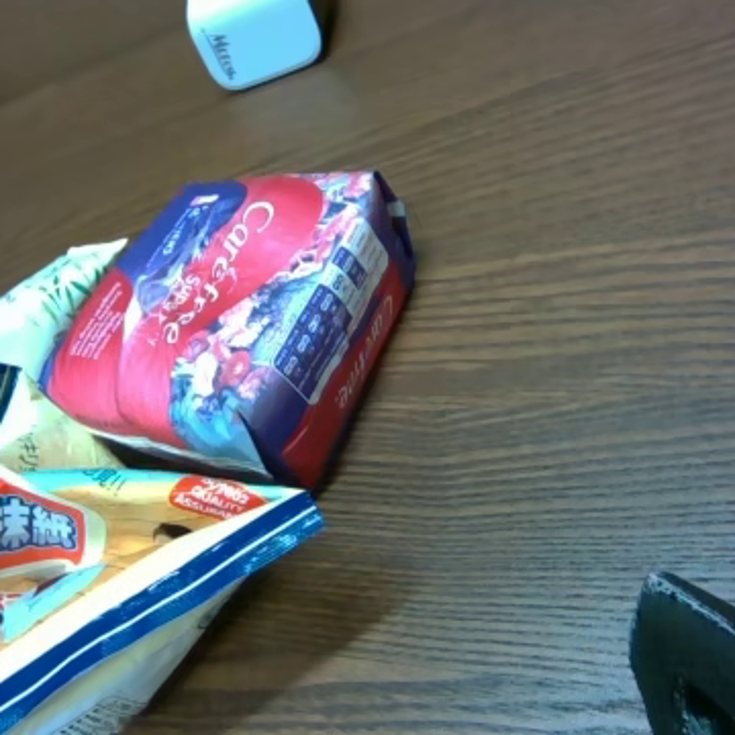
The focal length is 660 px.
### How far are the fingers' ends from the packet at 213,360? Round it.
About 6 inches

